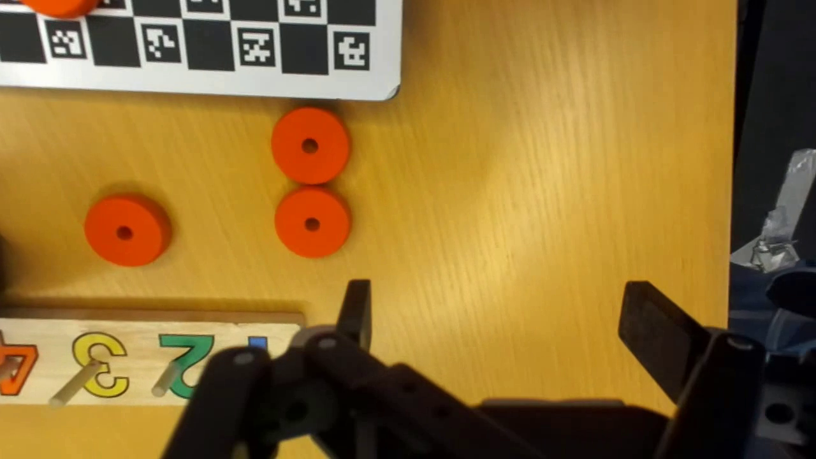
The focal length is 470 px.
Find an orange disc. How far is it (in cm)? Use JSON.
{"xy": [310, 136], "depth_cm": 21.6}
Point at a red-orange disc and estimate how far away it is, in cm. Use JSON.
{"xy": [313, 214], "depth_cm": 22.9}
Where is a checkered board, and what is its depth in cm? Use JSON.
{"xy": [276, 48], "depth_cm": 19.7}
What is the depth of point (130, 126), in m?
0.220
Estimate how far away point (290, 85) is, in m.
0.202
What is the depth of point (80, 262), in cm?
24.1
